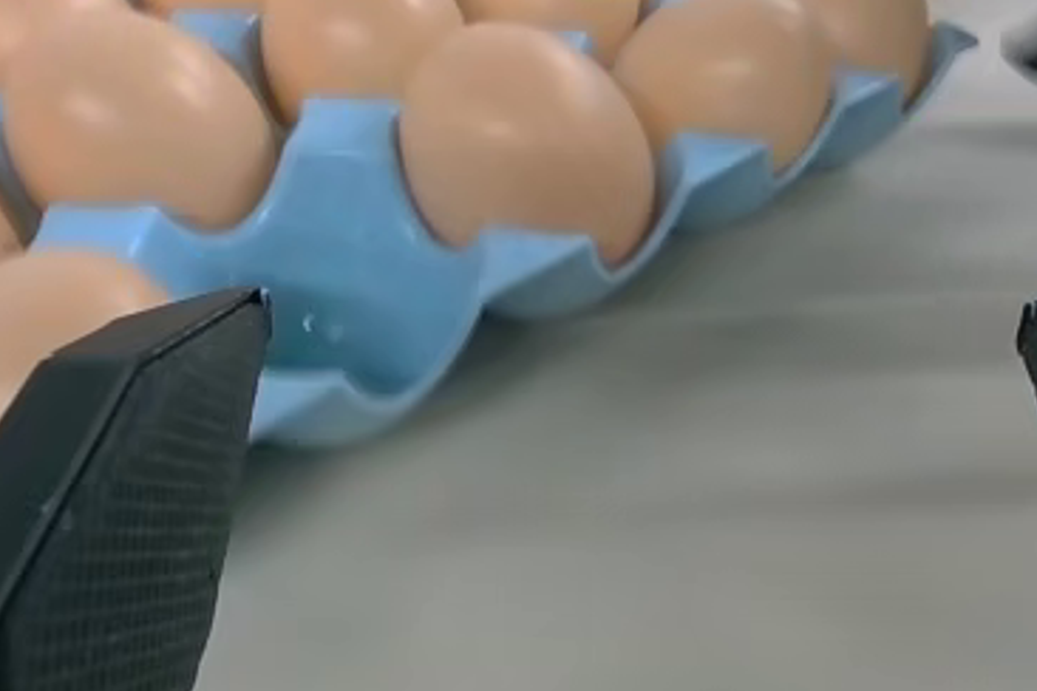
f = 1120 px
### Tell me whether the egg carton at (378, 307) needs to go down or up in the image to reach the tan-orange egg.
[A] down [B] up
[B]

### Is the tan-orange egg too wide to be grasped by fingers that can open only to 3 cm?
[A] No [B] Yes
[B]

